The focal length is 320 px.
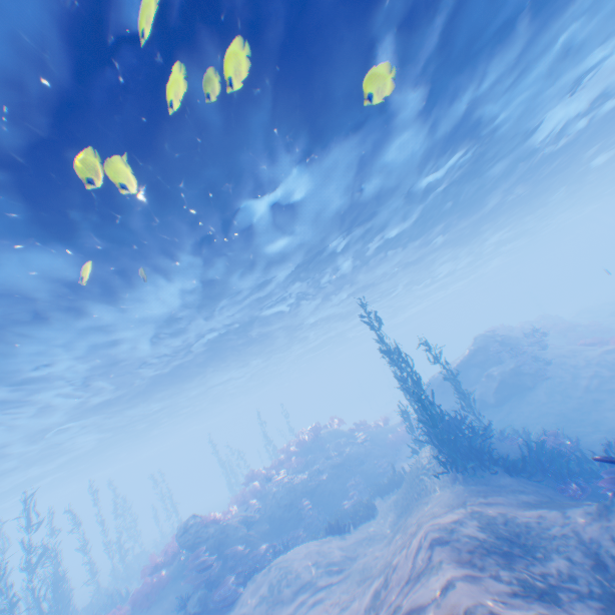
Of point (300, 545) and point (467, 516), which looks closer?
point (467, 516)

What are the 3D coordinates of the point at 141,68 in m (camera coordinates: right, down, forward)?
(-3.15, -4.54, 6.07)

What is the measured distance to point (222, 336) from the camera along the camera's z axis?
2248 cm

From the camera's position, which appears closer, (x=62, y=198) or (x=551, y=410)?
(x=62, y=198)

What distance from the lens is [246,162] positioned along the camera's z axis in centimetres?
937

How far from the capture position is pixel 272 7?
6.19 metres

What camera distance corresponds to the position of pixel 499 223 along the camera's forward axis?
31137 mm

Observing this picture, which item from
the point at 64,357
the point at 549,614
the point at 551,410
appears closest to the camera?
the point at 549,614

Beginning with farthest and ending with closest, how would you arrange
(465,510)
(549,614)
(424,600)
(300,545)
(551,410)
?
(551,410)
(300,545)
(465,510)
(424,600)
(549,614)

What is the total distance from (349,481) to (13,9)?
2176 cm

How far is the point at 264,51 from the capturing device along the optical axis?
22.4ft

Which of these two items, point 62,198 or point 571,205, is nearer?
point 62,198

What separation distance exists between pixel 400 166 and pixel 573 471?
12553 millimetres

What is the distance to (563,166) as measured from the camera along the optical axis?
24233 millimetres

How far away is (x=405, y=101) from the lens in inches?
400

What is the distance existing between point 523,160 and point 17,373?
94.2 ft

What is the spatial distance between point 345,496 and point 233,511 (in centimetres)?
710

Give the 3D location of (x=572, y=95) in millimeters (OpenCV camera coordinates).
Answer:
(12318, -9856, 14944)

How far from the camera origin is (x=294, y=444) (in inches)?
914

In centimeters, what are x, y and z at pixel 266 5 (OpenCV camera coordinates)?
(-78, -577, 611)

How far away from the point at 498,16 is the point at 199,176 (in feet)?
30.8

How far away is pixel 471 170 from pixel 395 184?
5621 mm

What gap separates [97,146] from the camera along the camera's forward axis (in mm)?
6980
